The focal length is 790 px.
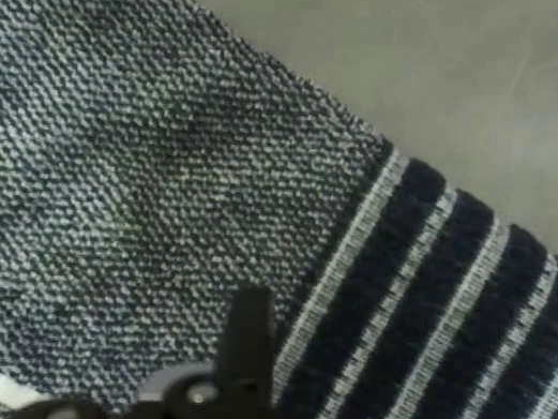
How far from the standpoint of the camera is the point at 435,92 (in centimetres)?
26.9

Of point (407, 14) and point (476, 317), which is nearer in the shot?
point (476, 317)

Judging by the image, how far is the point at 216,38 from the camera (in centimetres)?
25.1

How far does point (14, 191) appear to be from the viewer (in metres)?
0.244

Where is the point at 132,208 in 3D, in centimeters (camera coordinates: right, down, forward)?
(-4.4, 0.0, 24.5)

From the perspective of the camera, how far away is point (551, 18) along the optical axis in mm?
273

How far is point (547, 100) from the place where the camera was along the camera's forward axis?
0.269 metres

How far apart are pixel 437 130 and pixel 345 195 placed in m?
0.046

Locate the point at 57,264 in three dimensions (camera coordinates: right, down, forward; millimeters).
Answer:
(-66, 17, 242)

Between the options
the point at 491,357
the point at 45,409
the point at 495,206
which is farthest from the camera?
the point at 495,206

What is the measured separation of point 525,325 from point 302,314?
0.227 ft

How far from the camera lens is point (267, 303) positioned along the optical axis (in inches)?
5.79

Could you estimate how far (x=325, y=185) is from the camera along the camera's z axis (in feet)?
0.805

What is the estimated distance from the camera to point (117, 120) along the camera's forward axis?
0.808ft

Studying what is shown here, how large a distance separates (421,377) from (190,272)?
7.9 centimetres

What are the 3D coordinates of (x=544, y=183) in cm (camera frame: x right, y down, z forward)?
(9.2, -0.9, 26.6)

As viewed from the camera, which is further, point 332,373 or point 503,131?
point 503,131

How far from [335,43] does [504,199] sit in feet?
0.260

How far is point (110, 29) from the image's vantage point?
253 millimetres

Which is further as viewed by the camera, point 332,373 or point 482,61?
point 482,61

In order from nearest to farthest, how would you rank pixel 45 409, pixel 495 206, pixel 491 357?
pixel 45 409
pixel 491 357
pixel 495 206

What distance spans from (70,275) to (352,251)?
0.282 feet

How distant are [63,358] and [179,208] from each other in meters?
0.056
